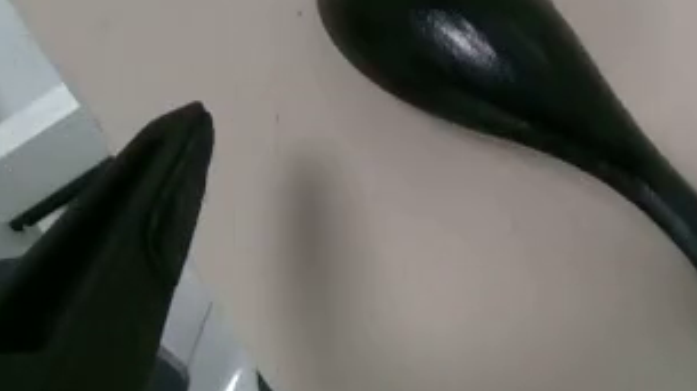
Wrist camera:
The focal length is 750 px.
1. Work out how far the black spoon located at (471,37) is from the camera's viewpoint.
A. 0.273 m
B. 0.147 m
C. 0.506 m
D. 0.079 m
B
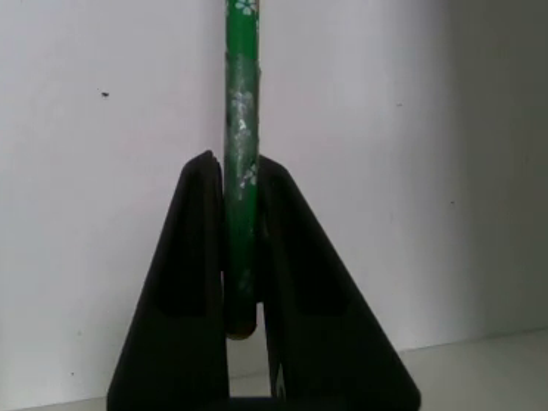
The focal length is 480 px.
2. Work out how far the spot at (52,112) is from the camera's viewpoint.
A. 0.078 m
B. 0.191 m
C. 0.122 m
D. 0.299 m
B
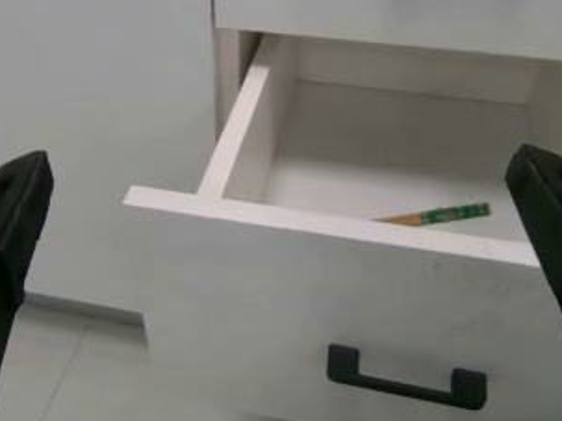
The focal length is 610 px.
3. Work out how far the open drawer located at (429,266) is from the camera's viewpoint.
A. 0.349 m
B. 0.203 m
A
